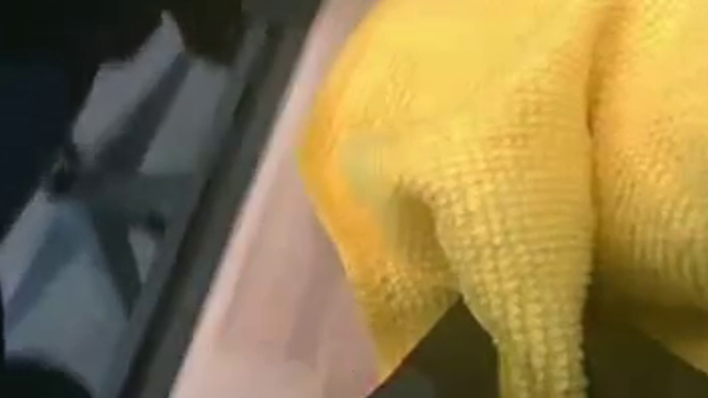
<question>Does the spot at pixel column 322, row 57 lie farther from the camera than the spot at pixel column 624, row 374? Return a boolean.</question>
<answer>true</answer>
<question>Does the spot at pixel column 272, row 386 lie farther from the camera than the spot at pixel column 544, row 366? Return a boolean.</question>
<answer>true</answer>
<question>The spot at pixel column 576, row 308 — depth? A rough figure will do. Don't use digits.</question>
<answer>eight centimetres</answer>
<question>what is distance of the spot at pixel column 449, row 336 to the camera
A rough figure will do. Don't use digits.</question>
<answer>eight centimetres</answer>
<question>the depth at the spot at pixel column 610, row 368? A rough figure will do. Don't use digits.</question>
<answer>seven centimetres</answer>
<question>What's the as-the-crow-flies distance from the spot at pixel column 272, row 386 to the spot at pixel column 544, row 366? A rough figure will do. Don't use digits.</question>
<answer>seven centimetres</answer>
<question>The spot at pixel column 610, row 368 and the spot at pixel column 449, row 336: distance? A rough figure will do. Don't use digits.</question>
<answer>two centimetres</answer>
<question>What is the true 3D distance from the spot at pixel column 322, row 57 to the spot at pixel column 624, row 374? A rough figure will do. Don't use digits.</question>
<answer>eleven centimetres</answer>
